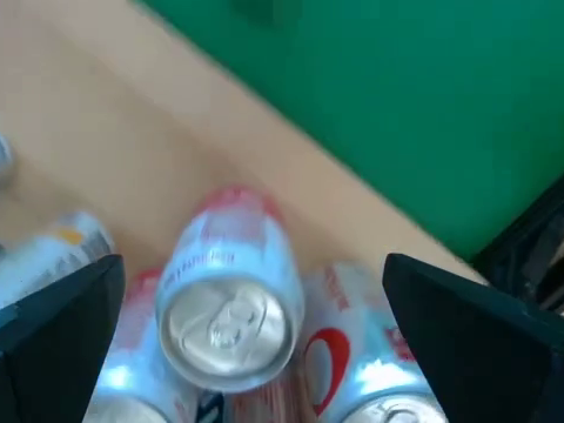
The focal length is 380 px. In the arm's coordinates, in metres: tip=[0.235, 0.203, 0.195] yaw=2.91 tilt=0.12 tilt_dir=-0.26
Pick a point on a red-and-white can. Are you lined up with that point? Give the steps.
Red-and-white can: pixel (229, 308)
Where the gripper would land: (273, 158)
Gap right in the picture ≈ -0.013 m
Gap up in the picture ≈ -0.032 m
Picture right, in the arm's axes = (cos(yaw), sin(yaw)) = (cos(2.91), sin(2.91)) = (-0.973, 0.230)
Picture up, in the arm's axes = (-sin(yaw), cos(yaw)) = (-0.230, -0.973)
Move = gap right · picture right + gap up · picture up = -0.013 · (-0.973, 0.230) + (-0.032) · (-0.230, -0.973) = (0.020, 0.028) m
Target = tip + move = (0.235, 0.203) + (0.020, 0.028) = (0.255, 0.231) m
Length of the move = √(0.020² + 0.028²) = 0.034 m
Lined up (within 0.02 m)? 0.034 ≥ 0.02, so no
